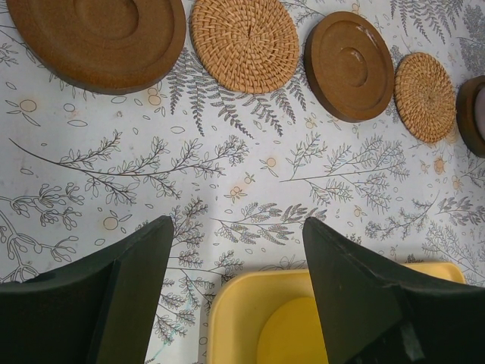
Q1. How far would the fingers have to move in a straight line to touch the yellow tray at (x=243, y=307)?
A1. about 11.1 centimetres

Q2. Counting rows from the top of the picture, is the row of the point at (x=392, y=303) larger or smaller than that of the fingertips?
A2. larger

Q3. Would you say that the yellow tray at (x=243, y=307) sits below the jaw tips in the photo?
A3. yes

